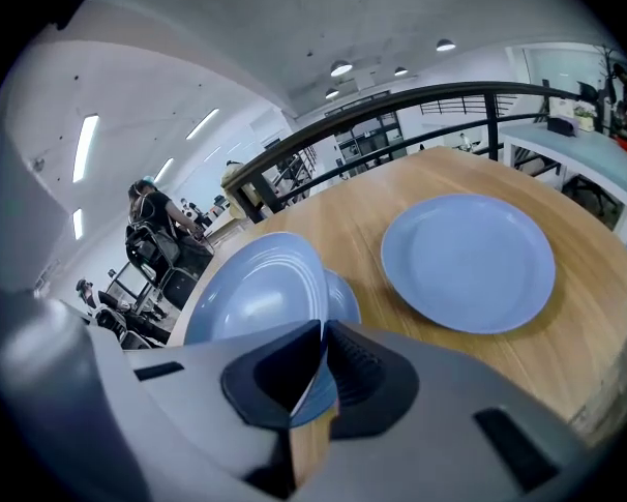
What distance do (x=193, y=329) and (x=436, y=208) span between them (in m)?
0.45

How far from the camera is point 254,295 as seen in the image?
206 millimetres

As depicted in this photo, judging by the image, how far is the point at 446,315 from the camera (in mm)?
133

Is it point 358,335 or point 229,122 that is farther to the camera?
point 229,122

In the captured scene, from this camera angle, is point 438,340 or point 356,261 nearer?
point 438,340

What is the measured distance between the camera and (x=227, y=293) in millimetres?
227

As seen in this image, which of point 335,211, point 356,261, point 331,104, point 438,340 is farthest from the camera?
point 331,104

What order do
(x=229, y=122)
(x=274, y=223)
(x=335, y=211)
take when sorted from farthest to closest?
(x=229, y=122) → (x=274, y=223) → (x=335, y=211)

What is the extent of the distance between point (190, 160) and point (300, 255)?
6305 millimetres

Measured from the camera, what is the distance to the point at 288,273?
182 millimetres

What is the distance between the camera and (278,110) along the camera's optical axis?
11.376 feet

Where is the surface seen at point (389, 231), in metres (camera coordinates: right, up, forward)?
(0.126, 0.032, 0.240)

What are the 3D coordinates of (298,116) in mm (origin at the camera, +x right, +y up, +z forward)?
(-663, 5097, 4780)

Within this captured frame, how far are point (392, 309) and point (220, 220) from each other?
1.76 meters

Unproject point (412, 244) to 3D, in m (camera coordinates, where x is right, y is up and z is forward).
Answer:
(0.162, 0.009, 0.227)

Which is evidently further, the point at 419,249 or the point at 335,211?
the point at 335,211

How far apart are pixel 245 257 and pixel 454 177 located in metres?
0.51

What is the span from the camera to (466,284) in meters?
0.14

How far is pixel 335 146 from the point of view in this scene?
5.42m

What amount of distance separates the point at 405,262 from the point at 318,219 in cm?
30.1

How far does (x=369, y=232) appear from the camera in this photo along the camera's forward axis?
310mm

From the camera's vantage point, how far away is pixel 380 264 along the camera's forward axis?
0.24 meters

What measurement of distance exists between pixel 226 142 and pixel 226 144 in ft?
0.21
